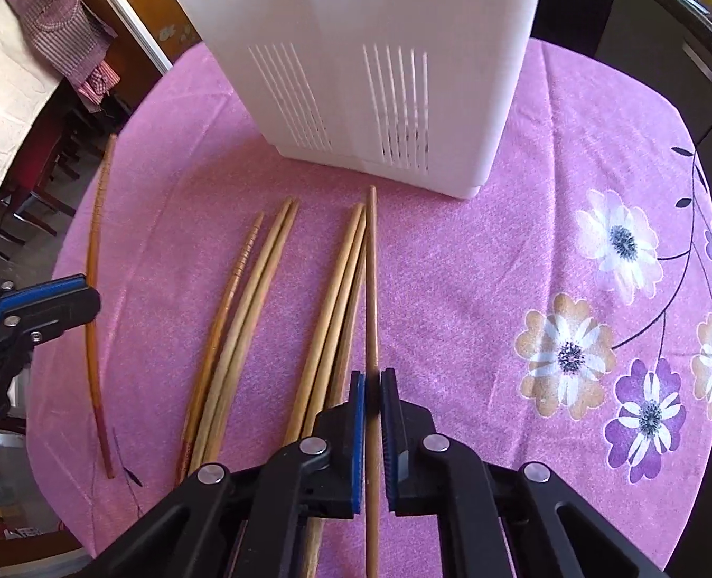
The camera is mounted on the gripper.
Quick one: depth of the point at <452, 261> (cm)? The camera is 16.4 cm from the point at <452, 261>.
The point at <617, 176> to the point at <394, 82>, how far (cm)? 17.2 cm
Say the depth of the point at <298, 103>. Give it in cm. Around 13.9 cm.
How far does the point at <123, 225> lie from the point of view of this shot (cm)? Maybe 22.1 cm.
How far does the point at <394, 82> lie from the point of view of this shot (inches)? The depth is 4.2 in.
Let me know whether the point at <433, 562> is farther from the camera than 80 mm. yes
